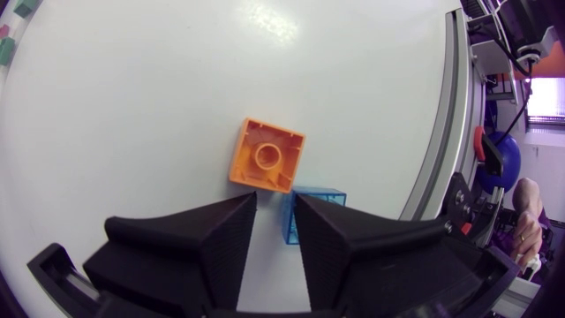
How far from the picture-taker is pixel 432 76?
162mm

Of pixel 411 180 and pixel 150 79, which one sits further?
pixel 411 180

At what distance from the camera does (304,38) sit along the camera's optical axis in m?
0.123

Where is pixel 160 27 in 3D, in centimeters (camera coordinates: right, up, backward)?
(-7.4, 7.6, -9.9)

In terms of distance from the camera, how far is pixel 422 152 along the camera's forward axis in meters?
0.159

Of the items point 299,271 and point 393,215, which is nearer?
point 299,271

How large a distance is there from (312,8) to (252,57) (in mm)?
64

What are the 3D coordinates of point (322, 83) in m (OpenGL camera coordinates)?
(0.033, 0.041, -0.128)

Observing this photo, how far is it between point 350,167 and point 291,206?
0.057 metres

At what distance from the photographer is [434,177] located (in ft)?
0.460

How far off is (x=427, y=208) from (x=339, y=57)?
0.485ft

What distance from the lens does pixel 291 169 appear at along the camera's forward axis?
0.107m

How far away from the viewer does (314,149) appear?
0.129 meters

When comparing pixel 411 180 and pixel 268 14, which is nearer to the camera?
pixel 268 14

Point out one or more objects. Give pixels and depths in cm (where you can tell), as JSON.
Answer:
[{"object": "clear blue brick", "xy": [290, 217]}, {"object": "upturned orange brick", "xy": [267, 155], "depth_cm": 11.0}]

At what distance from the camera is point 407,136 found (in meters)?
0.151

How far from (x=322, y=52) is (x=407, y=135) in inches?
4.16

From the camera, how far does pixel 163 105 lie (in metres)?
0.104
